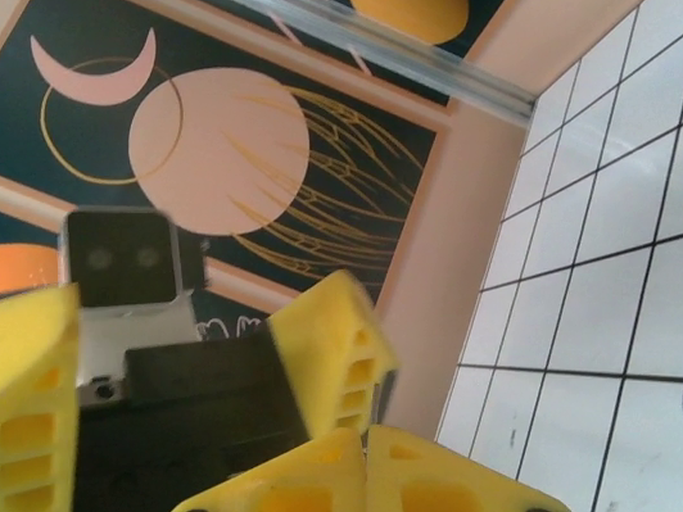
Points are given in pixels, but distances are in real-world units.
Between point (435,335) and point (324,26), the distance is 487 millimetres.
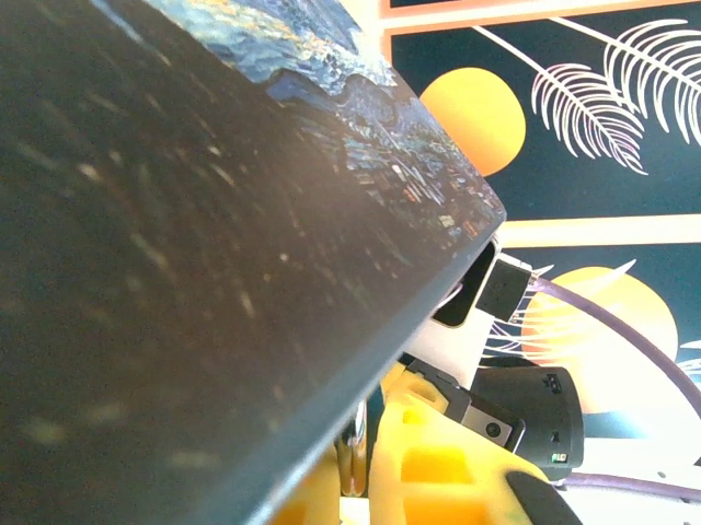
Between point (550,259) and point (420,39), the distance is 408 millimetres.
